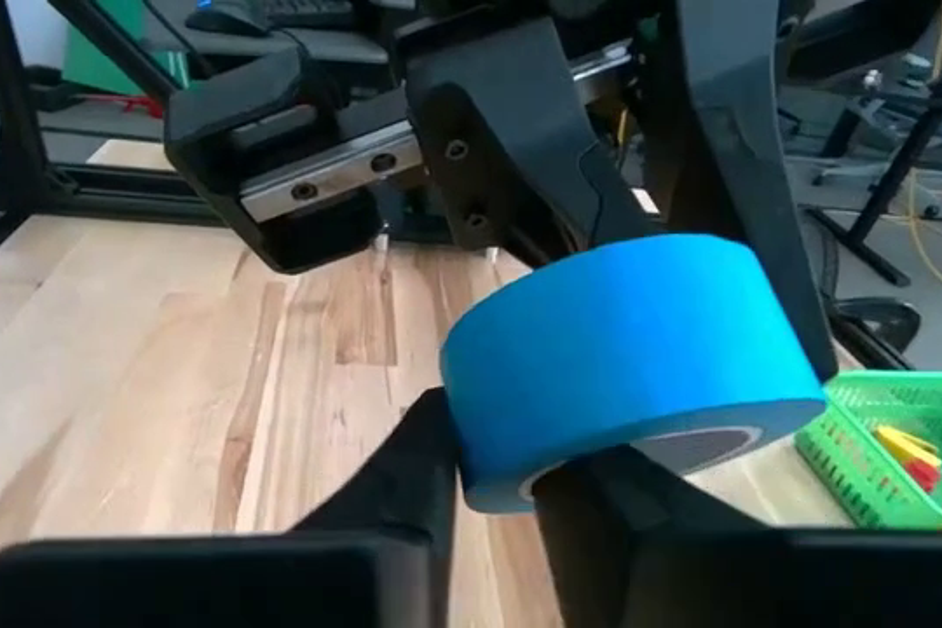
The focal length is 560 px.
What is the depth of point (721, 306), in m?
0.08
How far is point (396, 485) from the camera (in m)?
0.07
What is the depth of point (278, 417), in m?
0.35
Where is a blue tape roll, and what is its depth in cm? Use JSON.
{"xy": [634, 348], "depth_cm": 7.6}
